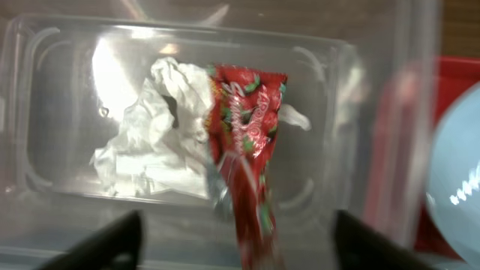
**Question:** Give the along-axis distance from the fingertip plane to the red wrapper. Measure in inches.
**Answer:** 4.5 inches

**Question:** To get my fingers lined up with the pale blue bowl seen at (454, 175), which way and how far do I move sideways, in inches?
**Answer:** right 7.9 inches

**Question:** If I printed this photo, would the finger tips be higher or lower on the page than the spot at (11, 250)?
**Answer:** higher

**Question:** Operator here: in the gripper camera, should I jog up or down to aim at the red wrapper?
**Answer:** up

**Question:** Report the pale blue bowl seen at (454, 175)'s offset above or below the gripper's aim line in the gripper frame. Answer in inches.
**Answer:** down 2.4 inches

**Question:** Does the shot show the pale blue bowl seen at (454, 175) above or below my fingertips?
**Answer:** above

